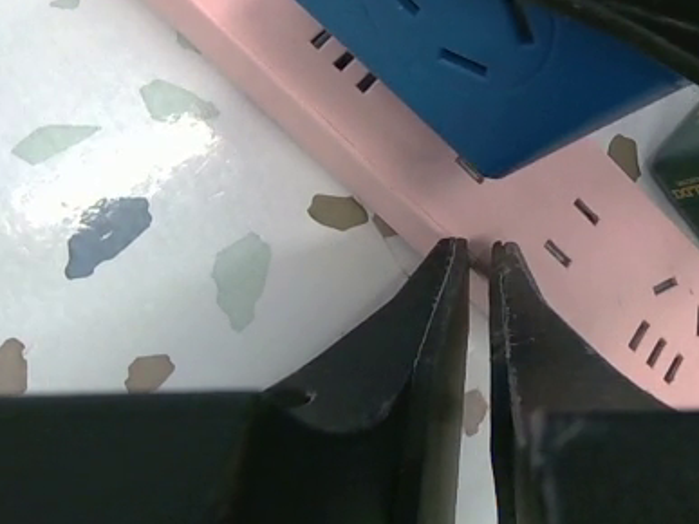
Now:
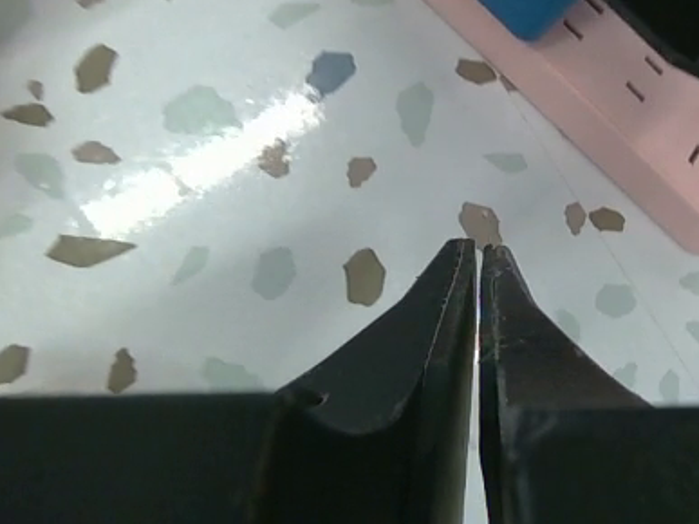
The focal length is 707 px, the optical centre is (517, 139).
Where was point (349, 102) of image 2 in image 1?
[138, 272]
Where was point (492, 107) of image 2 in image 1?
[359, 262]
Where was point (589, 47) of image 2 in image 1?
[495, 189]
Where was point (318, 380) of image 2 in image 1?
on the gripper
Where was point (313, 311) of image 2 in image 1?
out of view
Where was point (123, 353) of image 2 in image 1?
out of view
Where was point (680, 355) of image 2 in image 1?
out of view
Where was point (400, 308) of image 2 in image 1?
on the gripper
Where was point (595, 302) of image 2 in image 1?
out of view
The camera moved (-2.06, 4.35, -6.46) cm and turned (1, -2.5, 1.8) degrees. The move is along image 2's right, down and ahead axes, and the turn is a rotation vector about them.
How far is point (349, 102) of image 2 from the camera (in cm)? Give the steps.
In image 1: (138, 272)
Lens distortion: small
Without the rotation = (138, 272) rotated by (-1, 2.5, -1.8) degrees = (180, 293)
Parallax in y = 293 - 102 = 191 px
Pixels from centre = 293 - 139 = 154 px
Depth = (focal length * move down - pixels from centre * move ahead) / parallax = (707 * 4.35 - 154 * (-6.46)) / 191 = (3075.45 - (-994.84)) / 191 = 4070.29 / 191 = 21.3 cm
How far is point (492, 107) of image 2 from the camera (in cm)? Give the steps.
In image 1: (359, 262)
Lens distortion: small
Without the rotation = (359, 262) rotated by (-1, 2.5, -1.8) degrees = (395, 278)
Parallax in y = 278 - 107 = 171 px
Pixels from centre = 278 - 139 = 139 px
Depth = (focal length * move down - pixels from centre * move ahead) / parallax = (707 * 4.35 - 139 * (-6.46)) / 171 = (3075.45 - (-897.94)) / 171 = 3973.39 / 171 = 23.2 cm
